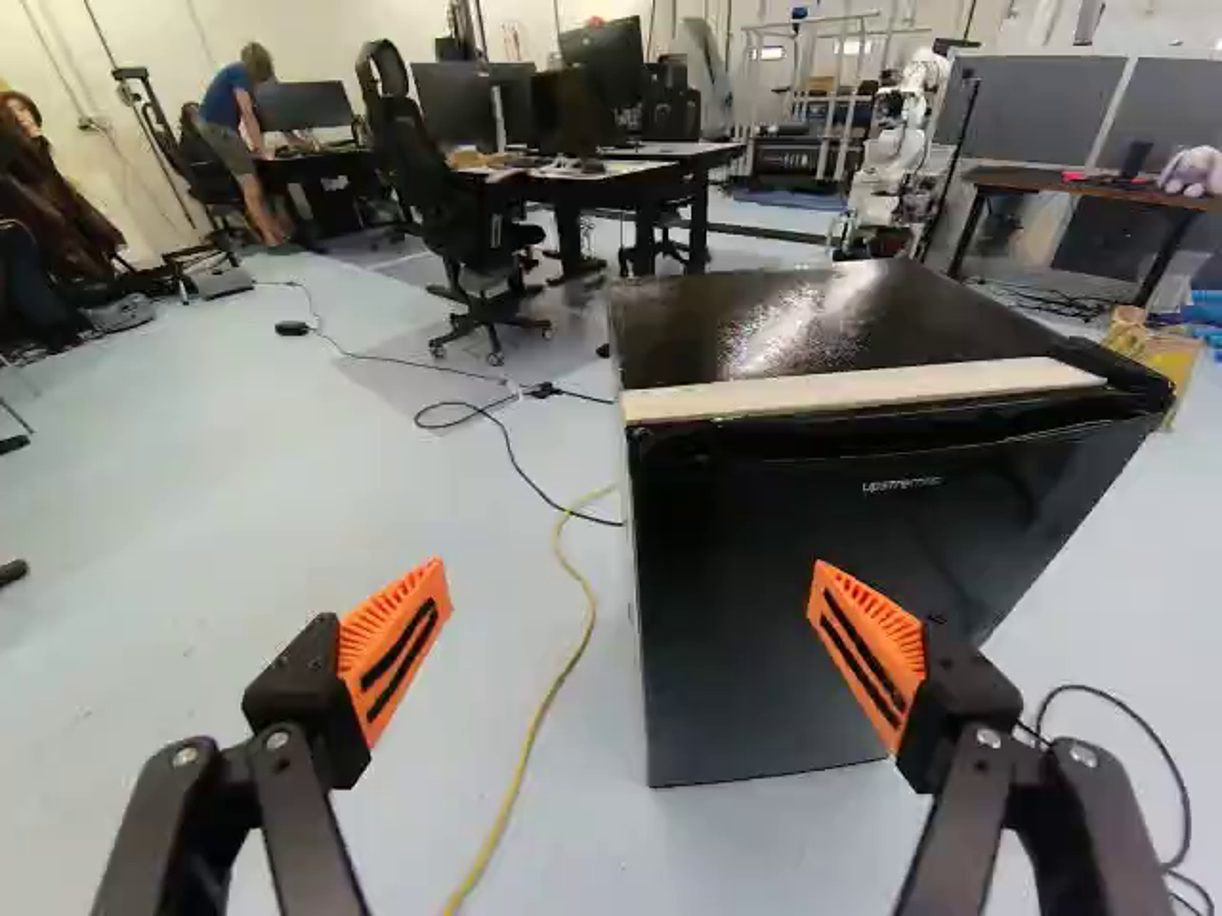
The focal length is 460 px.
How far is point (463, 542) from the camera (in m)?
1.359
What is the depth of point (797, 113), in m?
4.940
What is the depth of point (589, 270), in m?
3.479
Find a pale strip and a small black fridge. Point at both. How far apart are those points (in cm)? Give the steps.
Pale strip: at (1033, 373), depth ≈ 40.2 cm
Small black fridge: at (867, 418), depth ≈ 36.9 cm
Difference across the image ≈ 17.5 cm
Depth difference = 40.2 - 36.9 = 3.3 cm
Distance = √(difference across the image² + depth difference²) = √(17.5² + 3.3²) = 17.8 cm
